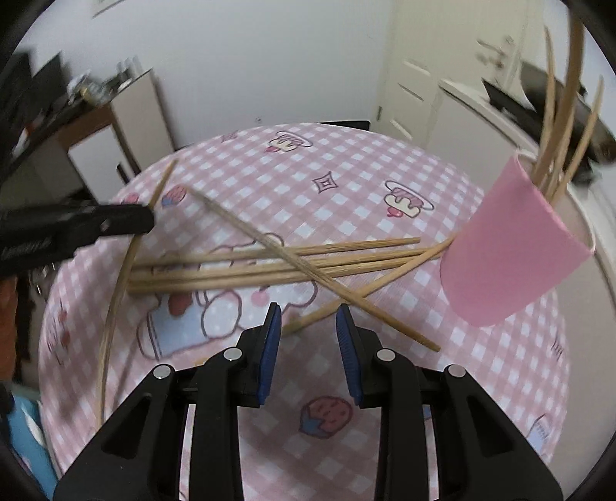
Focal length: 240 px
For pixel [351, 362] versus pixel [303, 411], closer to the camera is pixel [351, 362].
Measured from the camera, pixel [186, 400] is 2.5 inches away.
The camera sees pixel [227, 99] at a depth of 45.4 inches.
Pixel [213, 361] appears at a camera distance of 2.8 inches.
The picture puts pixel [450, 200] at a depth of 8.4 inches.
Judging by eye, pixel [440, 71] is 29.2 inches from the camera.
